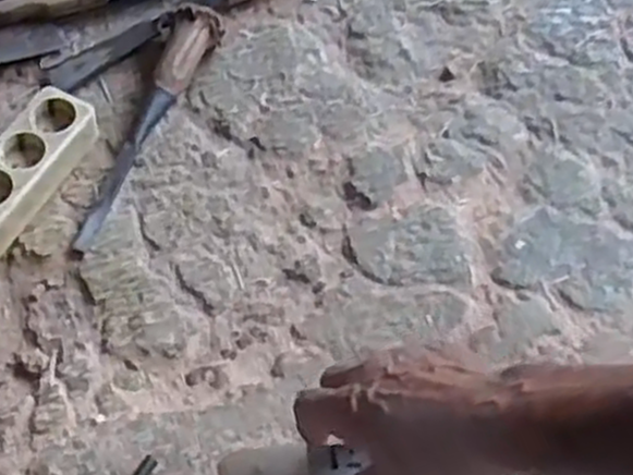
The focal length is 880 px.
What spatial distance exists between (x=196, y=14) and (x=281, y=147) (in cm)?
14.6

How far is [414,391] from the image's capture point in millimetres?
475

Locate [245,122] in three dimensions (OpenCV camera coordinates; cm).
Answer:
(-6.5, -10.2, 78.1)

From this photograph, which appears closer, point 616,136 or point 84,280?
point 84,280

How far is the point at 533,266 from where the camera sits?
28.31 inches

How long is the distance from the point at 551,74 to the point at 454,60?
82mm

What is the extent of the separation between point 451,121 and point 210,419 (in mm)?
342

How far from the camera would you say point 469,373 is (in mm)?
478

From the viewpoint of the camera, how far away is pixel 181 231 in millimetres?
716

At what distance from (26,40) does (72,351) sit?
1.069 ft

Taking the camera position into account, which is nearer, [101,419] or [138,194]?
[101,419]

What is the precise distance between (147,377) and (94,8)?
15.08 inches

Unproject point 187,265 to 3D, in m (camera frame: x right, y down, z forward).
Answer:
(-0.105, 0.022, 0.700)

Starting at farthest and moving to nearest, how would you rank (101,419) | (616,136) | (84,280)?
(616,136)
(84,280)
(101,419)

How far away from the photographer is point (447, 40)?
0.85 meters

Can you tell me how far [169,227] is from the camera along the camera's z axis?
71.6 cm

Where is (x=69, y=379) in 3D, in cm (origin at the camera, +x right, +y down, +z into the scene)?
(-18.3, 10.5, 62.7)

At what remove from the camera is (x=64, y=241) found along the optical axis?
2.283ft

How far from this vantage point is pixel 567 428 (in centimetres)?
40.0

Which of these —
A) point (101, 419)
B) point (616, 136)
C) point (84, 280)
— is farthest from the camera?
point (616, 136)

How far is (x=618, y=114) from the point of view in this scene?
80.8 centimetres

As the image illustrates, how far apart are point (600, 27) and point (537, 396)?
53.8cm
